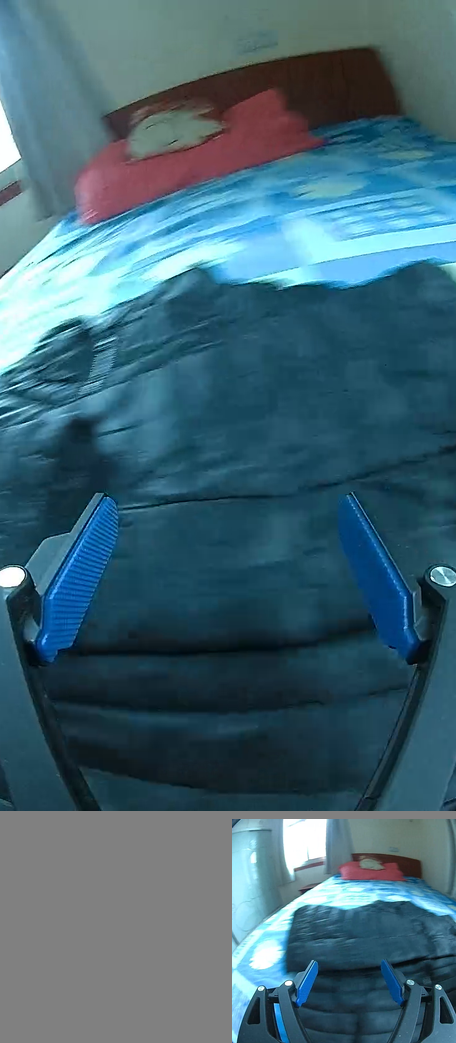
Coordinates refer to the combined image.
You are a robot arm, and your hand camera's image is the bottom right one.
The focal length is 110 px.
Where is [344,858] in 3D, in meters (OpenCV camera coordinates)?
(-0.005, -1.129, 1.353)

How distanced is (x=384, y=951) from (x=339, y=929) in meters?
0.11

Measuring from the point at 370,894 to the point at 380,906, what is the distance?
25.9 centimetres

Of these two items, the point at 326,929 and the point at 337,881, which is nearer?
the point at 326,929

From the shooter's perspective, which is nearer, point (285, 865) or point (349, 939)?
point (349, 939)

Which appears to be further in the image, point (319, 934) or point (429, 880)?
point (429, 880)

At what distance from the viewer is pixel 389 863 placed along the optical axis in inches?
47.45

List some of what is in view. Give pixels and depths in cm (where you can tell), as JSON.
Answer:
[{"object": "red pillow", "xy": [370, 870], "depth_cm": 112.7}, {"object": "dark wooden headboard", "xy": [405, 862], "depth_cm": 119.2}, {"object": "white wardrobe", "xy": [245, 879]}, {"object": "blue patterned bed cover", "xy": [348, 891], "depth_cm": 71.0}, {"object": "small wooden table", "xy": [307, 888], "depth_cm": 152.1}, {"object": "large black quilted jacket", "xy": [365, 933], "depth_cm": 22.9}]

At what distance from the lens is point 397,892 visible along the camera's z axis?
2.125 ft

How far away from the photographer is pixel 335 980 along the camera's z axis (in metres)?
0.17

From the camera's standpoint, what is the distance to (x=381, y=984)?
6.05 inches

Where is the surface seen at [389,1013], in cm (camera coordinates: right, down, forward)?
(6.5, 12.3, 11.1)

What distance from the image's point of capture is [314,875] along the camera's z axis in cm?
166.7

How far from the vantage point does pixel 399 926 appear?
241 millimetres

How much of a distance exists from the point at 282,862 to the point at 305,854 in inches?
18.65

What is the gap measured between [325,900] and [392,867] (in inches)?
47.24

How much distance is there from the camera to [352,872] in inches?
46.10

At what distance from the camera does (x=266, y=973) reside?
200 mm
